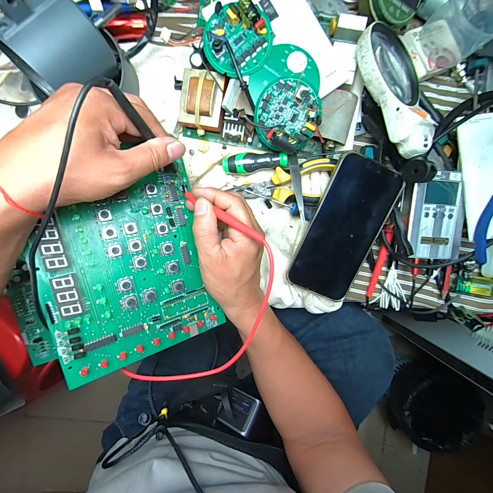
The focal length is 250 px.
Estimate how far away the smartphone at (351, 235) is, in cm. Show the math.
Opposite edges: (377, 161), (314, 292)
Actual span parallel to the image plane: about 16.7 cm
Span in pixels = sqrt((377 - 314)^2 + (292 - 161)^2) = 145 px
Depth = focal length * actual span / span in pixels = 250 * 16.7 / 145 = 28.8 cm
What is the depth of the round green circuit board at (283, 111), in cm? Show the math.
Opposite edges: (288, 78), (288, 154)
Actual span parallel to the image plane: about 8.2 cm
Span in pixels = 154 - 78 = 76 px
Depth = focal length * actual span / span in pixels = 250 * 8.2 / 76 = 27.0 cm
